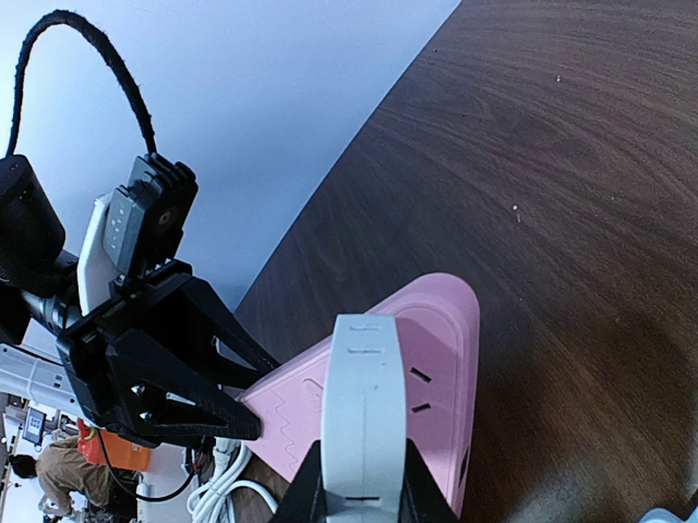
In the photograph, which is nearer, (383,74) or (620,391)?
(620,391)

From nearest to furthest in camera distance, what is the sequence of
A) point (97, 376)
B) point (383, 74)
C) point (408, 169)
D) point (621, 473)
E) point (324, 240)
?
1. point (621, 473)
2. point (97, 376)
3. point (408, 169)
4. point (324, 240)
5. point (383, 74)

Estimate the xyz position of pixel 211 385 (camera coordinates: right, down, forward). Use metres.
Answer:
(-0.066, 0.058, 0.156)

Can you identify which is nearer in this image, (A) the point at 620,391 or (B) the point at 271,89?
(A) the point at 620,391

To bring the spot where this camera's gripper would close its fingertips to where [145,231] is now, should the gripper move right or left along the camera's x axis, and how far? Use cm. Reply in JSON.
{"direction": "left", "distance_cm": 8.8}

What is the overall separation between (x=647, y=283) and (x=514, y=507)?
12.7 cm

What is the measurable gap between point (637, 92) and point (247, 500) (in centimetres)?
48.7

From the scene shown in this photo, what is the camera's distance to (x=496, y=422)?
174 mm

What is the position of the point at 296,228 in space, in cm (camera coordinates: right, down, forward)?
(-7.6, -4.0, 47.9)

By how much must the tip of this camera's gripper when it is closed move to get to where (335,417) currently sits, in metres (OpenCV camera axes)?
(-0.006, -0.021, -0.020)

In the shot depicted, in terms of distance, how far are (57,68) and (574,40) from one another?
1.880 ft

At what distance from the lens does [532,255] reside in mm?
198

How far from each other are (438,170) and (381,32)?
0.798 ft

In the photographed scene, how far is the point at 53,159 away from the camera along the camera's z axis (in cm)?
38.3

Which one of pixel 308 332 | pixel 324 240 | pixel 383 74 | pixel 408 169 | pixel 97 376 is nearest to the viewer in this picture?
pixel 97 376

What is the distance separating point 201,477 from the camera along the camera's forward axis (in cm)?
40.7

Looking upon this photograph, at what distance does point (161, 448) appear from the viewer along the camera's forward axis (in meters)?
0.615

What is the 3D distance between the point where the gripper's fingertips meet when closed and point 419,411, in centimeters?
3.8

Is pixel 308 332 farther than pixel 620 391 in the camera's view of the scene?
Yes

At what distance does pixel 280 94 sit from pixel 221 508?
0.512 m

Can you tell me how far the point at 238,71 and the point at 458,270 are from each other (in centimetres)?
36.5

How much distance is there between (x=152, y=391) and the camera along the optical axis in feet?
0.523

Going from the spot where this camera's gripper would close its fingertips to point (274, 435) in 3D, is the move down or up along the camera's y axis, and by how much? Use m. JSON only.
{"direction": "down", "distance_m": 0.028}

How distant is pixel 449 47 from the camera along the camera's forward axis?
35.7cm

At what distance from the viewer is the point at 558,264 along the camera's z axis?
0.598 feet

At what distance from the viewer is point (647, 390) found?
0.393ft

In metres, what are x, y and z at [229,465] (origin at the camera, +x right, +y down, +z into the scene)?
(-0.135, 0.224, 0.343)
